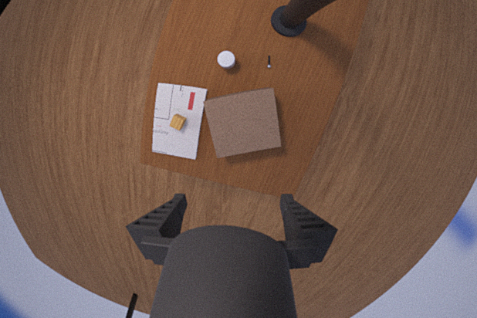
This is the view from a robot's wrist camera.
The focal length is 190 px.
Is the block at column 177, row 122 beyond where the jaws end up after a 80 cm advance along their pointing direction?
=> no
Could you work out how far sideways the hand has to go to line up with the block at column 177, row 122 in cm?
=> left 16.2
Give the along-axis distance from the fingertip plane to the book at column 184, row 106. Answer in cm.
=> 36.4
